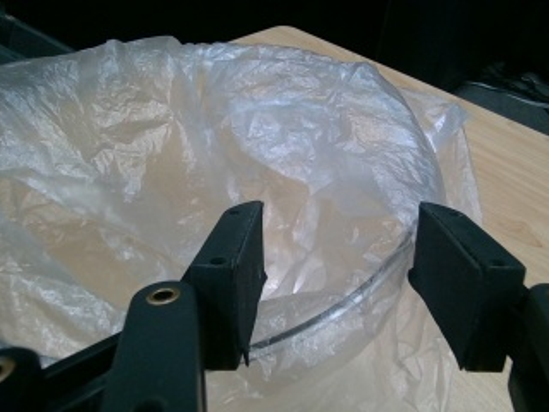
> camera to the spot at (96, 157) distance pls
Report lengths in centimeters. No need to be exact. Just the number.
18
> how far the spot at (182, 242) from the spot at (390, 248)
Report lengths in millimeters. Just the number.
101
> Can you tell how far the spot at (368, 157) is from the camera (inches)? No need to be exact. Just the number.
6
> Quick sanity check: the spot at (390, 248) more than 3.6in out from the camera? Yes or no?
Yes
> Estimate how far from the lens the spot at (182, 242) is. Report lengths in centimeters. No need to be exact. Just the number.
18
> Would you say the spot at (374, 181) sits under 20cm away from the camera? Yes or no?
Yes
